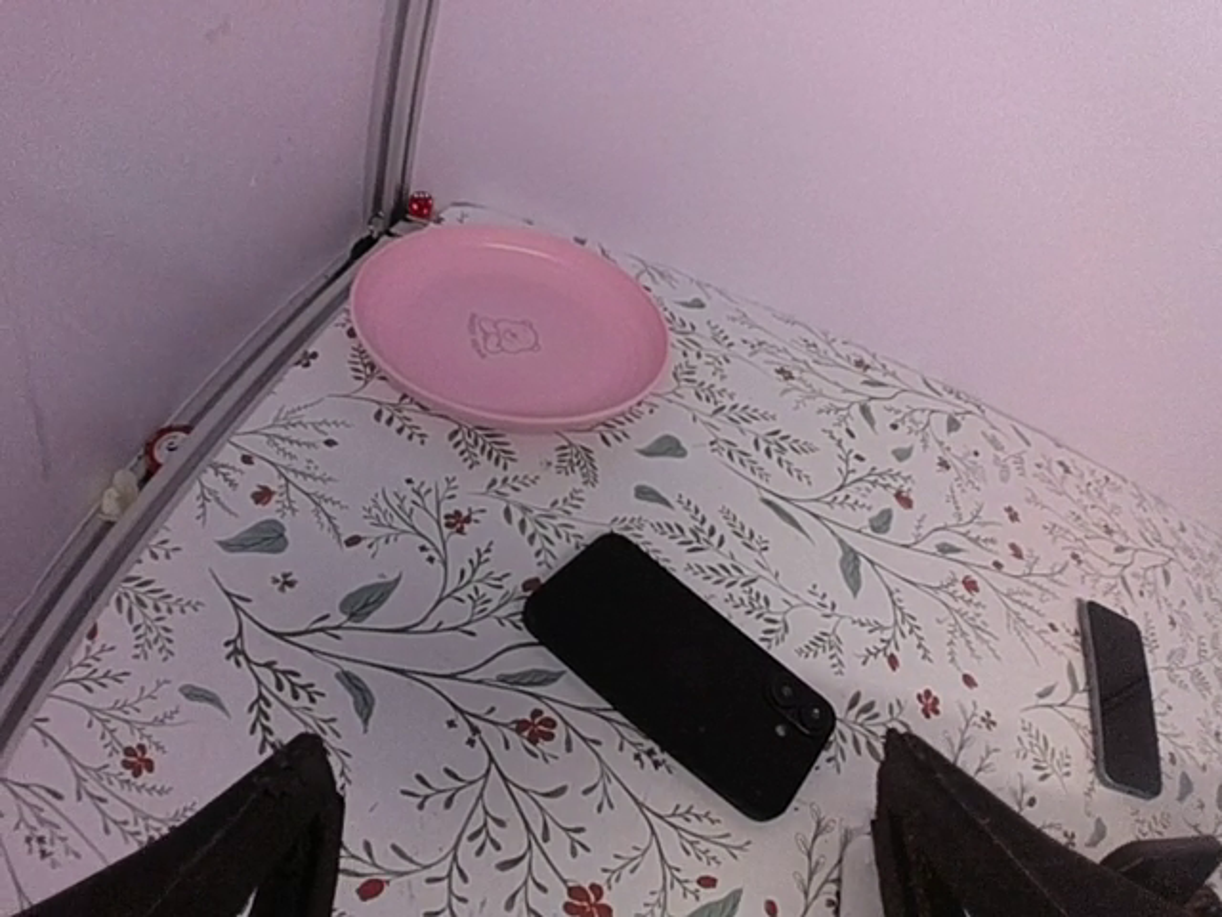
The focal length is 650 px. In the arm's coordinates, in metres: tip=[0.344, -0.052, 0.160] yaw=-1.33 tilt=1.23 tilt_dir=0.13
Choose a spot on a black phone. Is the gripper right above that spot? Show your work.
Black phone: at (690, 679)
Spot straight below the gripper: (488, 877)
Offset right in the picture ≈ 0.082 m
Offset up in the picture ≈ 0.090 m
Picture right, in the arm's axes = (cos(yaw), sin(yaw)) = (cos(-1.33), sin(-1.33)) = (0.238, -0.971)
Picture up, in the arm's axes = (-sin(yaw), cos(yaw)) = (0.971, 0.238)
Move = offset right * picture right + offset up * picture up = 0.082 * (0.238, -0.971) + 0.090 * (0.971, 0.238) = (0.107, -0.058) m
Goal = tip + move = (0.344, -0.052) + (0.107, -0.058) = (0.451, -0.110) m
Length of the move = sqrt(0.107^2 + (-0.058)^2) = 0.122 m
Lined up (within 0.02 m)? 0.122 >= 0.02, so no
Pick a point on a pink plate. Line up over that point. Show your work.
Pink plate: at (503, 325)
Spot straight below the gripper: (488, 877)
Offset right in the picture ≈ -0.024 m (measured parallel to the ground, though from here the point appears right of the landing spot)
Offset up in the picture ≈ 0.313 m
Picture right, in the arm's axes = (cos(yaw), sin(yaw)) = (cos(-1.33), sin(-1.33)) = (0.238, -0.971)
Picture up, in the arm's axes = (-sin(yaw), cos(yaw)) = (0.971, 0.238)
Move = offset right * picture right + offset up * picture up = -0.024 * (0.238, -0.971) + 0.313 * (0.971, 0.238) = (0.298, 0.098) m
Goal = tip + move = (0.344, -0.052) + (0.298, 0.098) = (0.642, 0.046) m
Length of the move = sqrt(0.298^2 + 0.098^2) = 0.314 m
Lined up already (within 0.02 m)? 0.314 >= 0.02, so no
